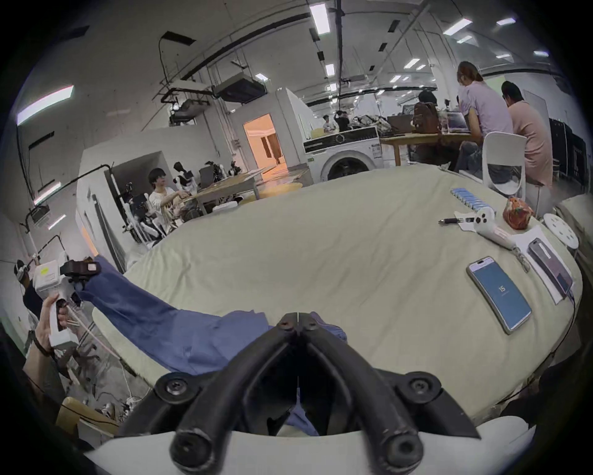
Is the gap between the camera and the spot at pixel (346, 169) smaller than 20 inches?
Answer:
No
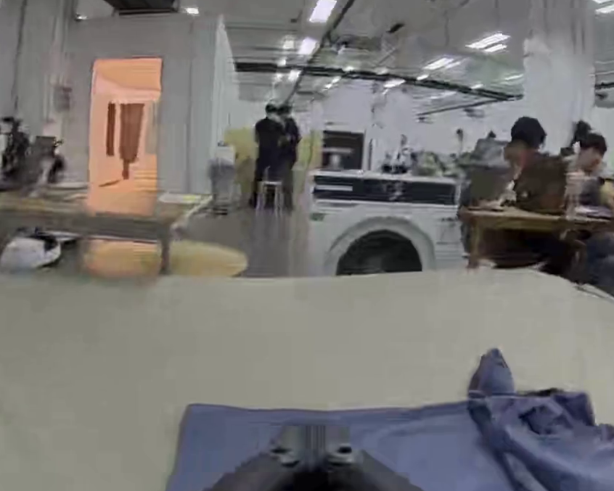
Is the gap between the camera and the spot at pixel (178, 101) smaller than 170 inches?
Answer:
No
